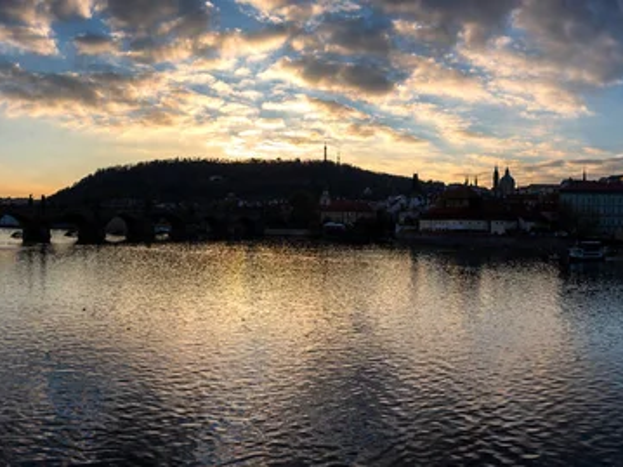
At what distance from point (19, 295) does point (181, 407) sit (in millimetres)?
26481

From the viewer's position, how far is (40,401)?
21062 millimetres

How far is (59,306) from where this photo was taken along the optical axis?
131 ft

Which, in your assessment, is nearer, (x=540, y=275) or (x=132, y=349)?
(x=132, y=349)

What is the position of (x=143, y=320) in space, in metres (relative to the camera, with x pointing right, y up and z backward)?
(-7.85, -4.05, -35.67)

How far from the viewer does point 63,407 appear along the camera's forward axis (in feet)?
67.8

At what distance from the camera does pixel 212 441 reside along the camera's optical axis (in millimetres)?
18192

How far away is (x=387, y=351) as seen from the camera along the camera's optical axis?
29.1 m

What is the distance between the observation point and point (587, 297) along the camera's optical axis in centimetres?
4812

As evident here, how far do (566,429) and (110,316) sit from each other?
2329 centimetres

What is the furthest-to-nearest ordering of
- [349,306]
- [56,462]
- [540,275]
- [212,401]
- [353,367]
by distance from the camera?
[540,275]
[349,306]
[353,367]
[212,401]
[56,462]

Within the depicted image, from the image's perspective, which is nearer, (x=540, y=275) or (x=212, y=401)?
(x=212, y=401)

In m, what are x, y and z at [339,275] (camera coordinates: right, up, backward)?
(2.23, -3.36, -61.93)

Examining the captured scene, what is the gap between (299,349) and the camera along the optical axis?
29.2 m

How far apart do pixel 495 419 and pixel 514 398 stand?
243 cm

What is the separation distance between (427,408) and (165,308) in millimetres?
21835

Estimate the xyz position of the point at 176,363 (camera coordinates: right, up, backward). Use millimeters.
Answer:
(-4651, -4473, -26305)

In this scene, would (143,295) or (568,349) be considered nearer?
(568,349)

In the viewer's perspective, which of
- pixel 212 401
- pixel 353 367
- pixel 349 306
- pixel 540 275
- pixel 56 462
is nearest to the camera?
pixel 56 462

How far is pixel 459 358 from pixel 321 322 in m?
9.55

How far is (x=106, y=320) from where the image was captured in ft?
116

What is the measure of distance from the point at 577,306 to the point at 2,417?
3340 cm

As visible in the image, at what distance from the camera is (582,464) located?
1721 cm
